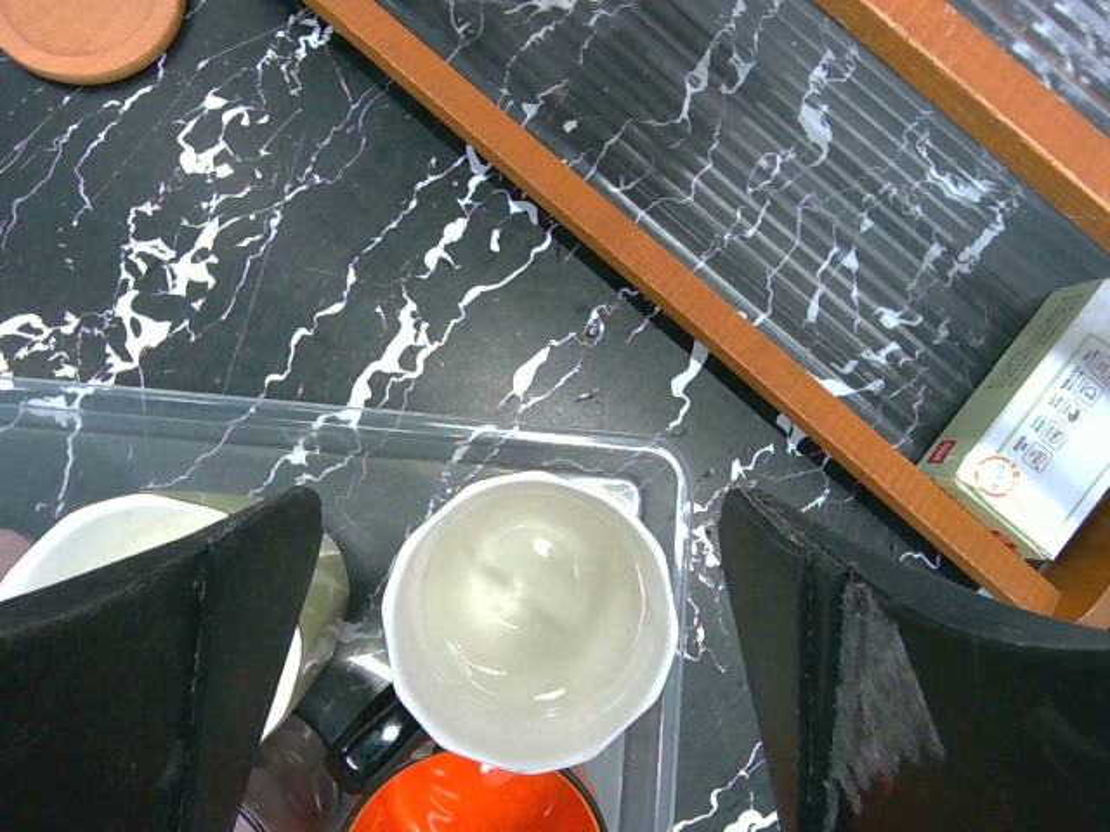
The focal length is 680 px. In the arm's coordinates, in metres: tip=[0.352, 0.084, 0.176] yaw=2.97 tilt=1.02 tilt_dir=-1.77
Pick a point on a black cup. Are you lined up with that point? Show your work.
Black cup: pixel (373, 742)
Spot straight below the gripper: (516, 504)
Offset right in the image: about -0.041 m
Offset up in the image: about -0.071 m
Image right, in the arm's axes = (cos(yaw), sin(yaw)) = (cos(2.97), sin(2.97)) = (-0.985, 0.171)
Image up, in the arm's axes = (-sin(yaw), cos(yaw)) = (-0.171, -0.985)
Move = offset right * image right + offset up * image up = -0.041 * (-0.985, 0.171) + (-0.071) * (-0.171, -0.985) = (0.053, 0.063) m
New position = tip + move = (0.352, 0.084) + (0.053, 0.063) = (0.405, 0.147) m
Distance to move = sqrt(0.053^2 + 0.063^2) = 0.082 m
Lined up (within 0.02 m)? 0.082 >= 0.02, so no
